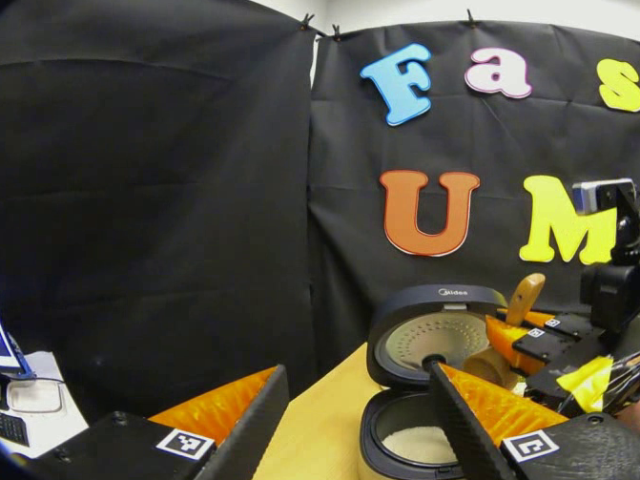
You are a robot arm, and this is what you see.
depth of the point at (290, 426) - 504 mm
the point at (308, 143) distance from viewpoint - 1055 mm
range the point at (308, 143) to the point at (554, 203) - 860 mm
